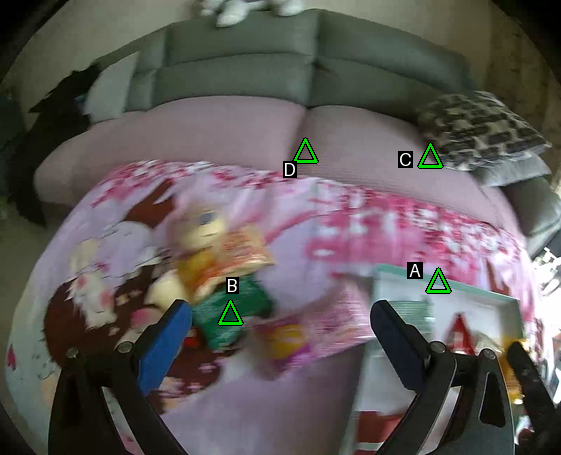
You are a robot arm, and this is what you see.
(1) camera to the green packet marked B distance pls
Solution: 18.2 cm
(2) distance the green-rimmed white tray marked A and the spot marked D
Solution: 37.6 cm
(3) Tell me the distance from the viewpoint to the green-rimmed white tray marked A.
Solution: 20.2 cm
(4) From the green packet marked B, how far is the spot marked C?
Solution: 57.3 cm
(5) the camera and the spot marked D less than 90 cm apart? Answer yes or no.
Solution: Yes
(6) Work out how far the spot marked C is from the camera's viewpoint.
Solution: 42.7 cm
